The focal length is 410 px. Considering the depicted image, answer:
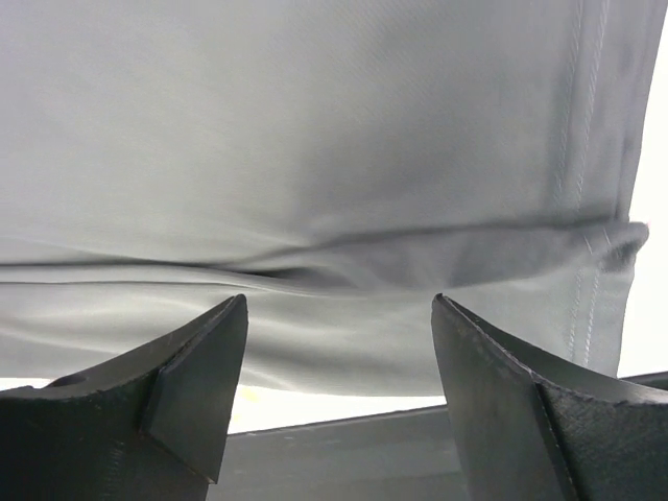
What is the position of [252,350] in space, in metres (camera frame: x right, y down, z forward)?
(-0.050, 0.052, 0.229)

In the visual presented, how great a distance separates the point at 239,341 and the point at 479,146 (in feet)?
0.35

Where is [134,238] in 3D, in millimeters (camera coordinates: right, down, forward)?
(-101, -9, 197)

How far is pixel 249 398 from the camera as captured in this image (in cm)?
26.2

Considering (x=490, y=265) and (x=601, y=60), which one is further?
(x=490, y=265)

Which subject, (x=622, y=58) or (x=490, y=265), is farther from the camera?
(x=490, y=265)

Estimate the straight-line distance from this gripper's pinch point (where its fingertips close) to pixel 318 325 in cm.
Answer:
6.6

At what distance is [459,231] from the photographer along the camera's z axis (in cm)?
16.9

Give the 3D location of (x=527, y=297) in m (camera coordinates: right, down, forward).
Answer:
(0.083, 0.018, 0.184)

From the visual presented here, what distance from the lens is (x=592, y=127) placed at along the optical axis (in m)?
0.14

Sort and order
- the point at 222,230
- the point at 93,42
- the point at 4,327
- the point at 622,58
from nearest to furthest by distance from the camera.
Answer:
the point at 622,58 < the point at 93,42 < the point at 222,230 < the point at 4,327

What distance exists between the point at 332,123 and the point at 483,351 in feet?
0.32

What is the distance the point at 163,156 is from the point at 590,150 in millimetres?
163

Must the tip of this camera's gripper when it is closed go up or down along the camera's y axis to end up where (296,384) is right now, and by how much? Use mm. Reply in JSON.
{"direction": "down", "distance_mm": 57}

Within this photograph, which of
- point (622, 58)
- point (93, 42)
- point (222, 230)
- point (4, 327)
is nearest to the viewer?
point (622, 58)

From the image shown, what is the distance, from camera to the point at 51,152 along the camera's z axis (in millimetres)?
176

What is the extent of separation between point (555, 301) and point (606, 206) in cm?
4.9

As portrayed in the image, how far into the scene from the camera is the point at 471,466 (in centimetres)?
10.5

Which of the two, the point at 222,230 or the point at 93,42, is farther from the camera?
the point at 222,230

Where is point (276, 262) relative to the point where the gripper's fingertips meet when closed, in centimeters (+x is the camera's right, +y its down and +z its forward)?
(-3.0, -1.5, 4.4)

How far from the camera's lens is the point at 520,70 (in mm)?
131

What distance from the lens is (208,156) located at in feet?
0.54

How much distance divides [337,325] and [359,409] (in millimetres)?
73

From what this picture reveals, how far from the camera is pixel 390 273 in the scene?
185 mm

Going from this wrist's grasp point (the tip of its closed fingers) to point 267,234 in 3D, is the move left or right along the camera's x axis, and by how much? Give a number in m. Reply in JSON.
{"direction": "left", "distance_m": 0.032}

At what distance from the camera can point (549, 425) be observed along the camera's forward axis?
0.215 feet

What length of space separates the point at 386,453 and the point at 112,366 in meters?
0.23
